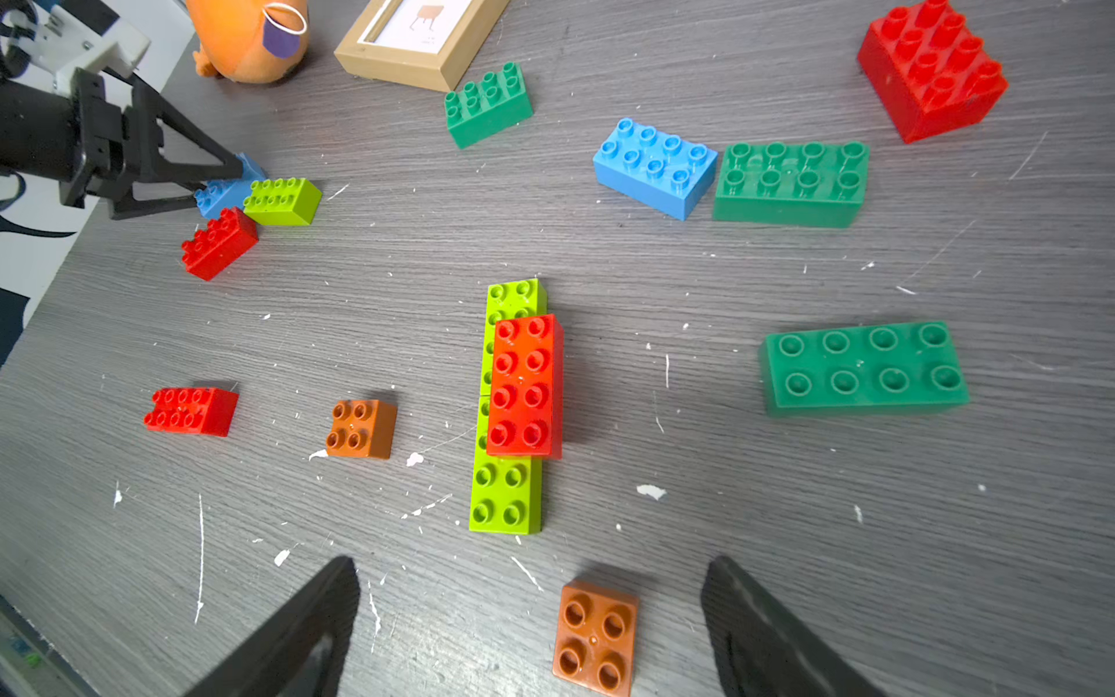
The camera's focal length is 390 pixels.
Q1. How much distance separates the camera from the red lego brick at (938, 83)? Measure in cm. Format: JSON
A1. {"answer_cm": 17.8}

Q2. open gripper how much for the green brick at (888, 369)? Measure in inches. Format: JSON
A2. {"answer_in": 1.3}

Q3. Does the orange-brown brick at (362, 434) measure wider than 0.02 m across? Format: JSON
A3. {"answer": true}

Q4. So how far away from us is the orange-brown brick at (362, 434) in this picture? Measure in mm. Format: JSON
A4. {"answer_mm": 230}

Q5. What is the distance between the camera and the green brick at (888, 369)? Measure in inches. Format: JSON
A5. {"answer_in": 5.9}

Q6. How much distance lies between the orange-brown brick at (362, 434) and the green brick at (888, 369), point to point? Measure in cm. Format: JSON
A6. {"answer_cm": 25.5}

